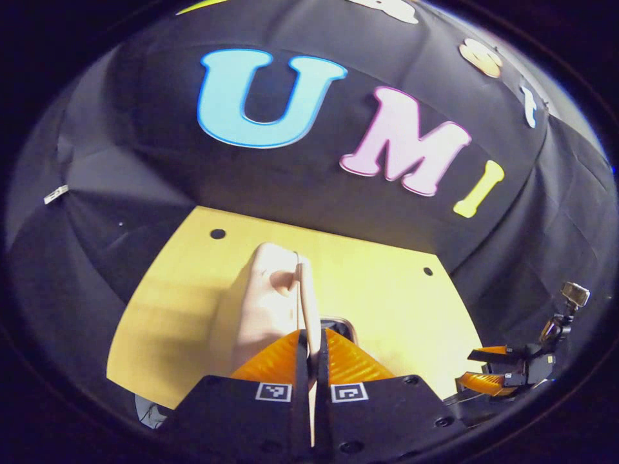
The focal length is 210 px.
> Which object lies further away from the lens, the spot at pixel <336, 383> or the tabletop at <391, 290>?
The tabletop at <391, 290>.
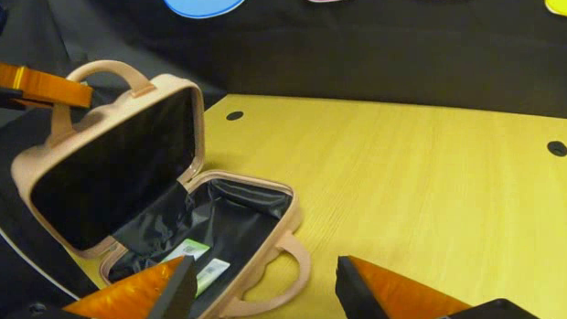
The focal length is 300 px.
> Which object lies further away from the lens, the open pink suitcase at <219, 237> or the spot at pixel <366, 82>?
The spot at pixel <366, 82>.
